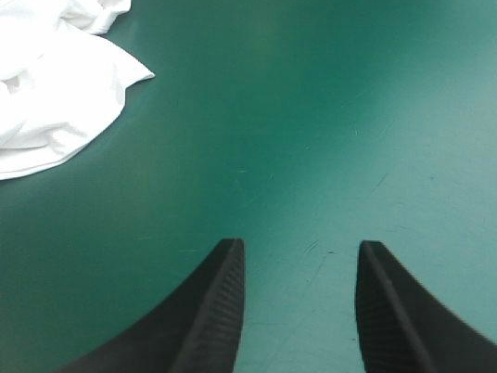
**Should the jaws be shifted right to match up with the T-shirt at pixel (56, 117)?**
no

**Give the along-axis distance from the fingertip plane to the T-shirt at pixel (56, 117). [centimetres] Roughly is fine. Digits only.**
24

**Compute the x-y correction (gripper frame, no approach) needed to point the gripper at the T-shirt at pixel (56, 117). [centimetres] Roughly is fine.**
left by 19, then down by 3

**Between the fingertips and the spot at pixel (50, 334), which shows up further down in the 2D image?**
the spot at pixel (50, 334)

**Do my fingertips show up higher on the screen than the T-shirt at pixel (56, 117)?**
no

